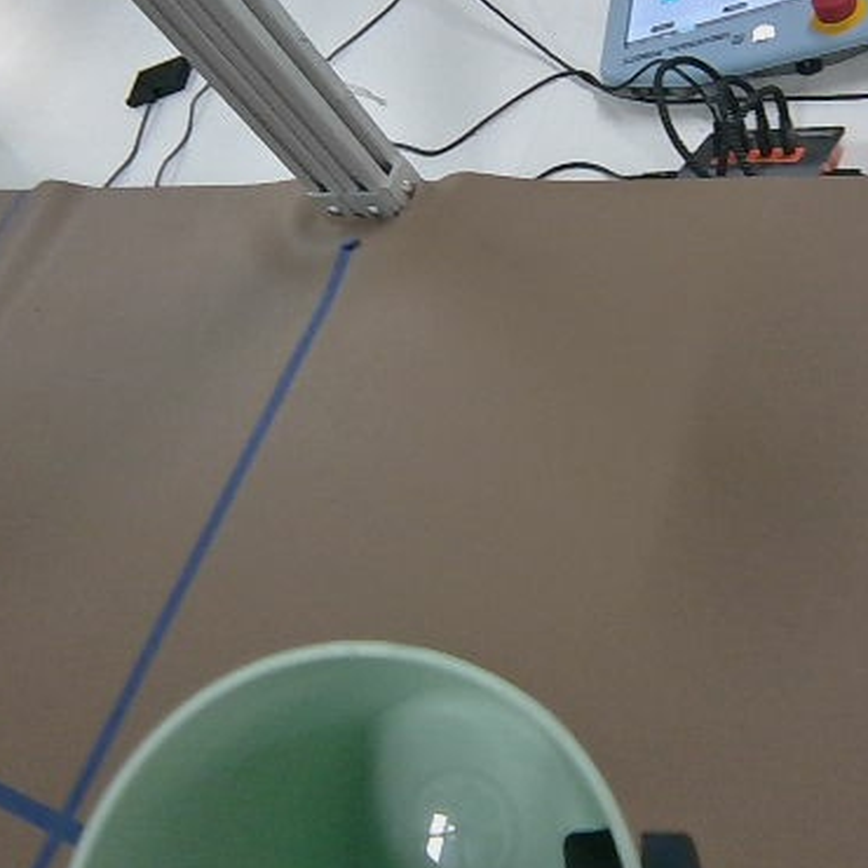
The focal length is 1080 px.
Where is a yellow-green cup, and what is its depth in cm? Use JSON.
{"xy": [331, 758], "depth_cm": 20.4}
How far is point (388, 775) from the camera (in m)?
0.211
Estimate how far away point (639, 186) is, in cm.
57.0
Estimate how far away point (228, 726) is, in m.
0.186
